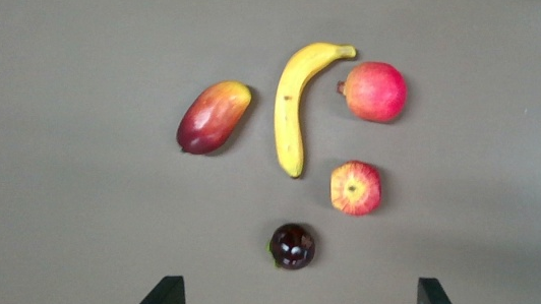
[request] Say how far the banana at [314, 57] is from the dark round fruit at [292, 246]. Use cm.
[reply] 24.6
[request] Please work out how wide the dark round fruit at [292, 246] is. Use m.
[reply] 0.059
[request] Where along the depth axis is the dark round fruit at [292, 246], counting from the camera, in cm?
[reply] 50.3
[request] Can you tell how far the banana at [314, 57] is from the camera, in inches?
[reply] 20.3
